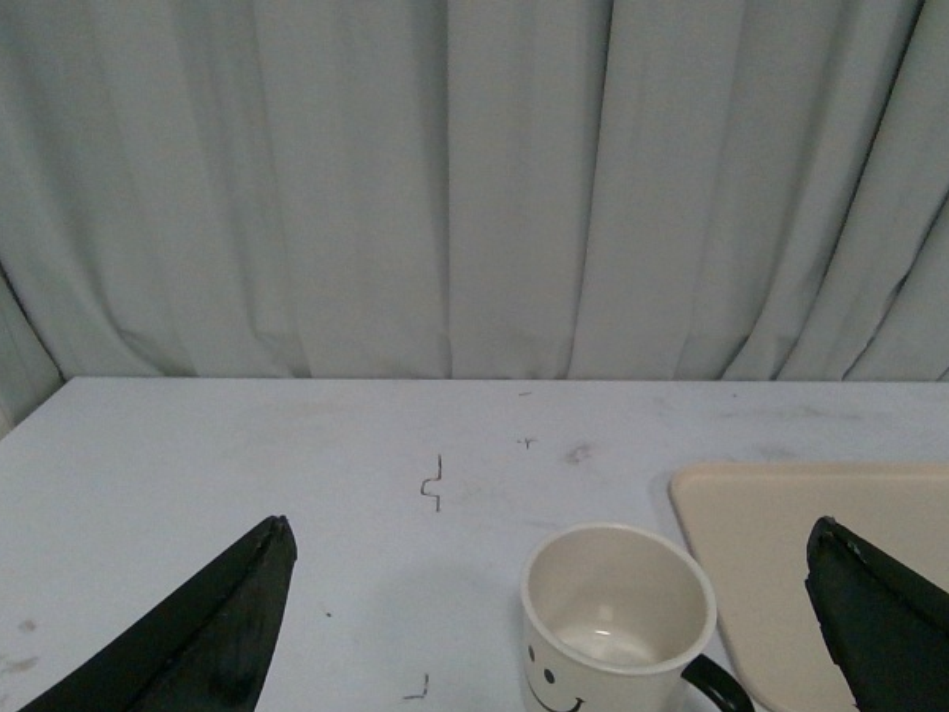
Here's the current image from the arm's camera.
Please give the horizontal and the vertical move that line up the jaws with the mug at (619, 605). (in centimeters) Use a full sentence.
The lateral and vertical move bringing the gripper in line with the mug at (619, 605) is 7.5 centimeters to the right and 23.2 centimeters down.
What left-right shift would put the TCP in line with the handle at (704, 673)? (in centimeters) Use a full sentence.
Laterally, the handle at (704, 673) lies away from the gripper tips by 9.4 centimeters to the right.
Tell me the along-axis distance from the gripper's tips to the mug at (619, 605). (in centimeters) Use a full sentence.
For the fingertips to be even with the mug at (619, 605), the arm must advance 18.5 centimeters.
Quick one: in the hand's frame, is the handle at (704, 673) up or down from the tool line, and how far? (in centimeters) Use a full sentence.
In the tool frame, the up-or-down offset from the tool line to the handle at (704, 673) is 18.7 centimeters down.
Advance the TCP 4 centimeters along its approach direction: would it remain short of the handle at (704, 673)?
yes
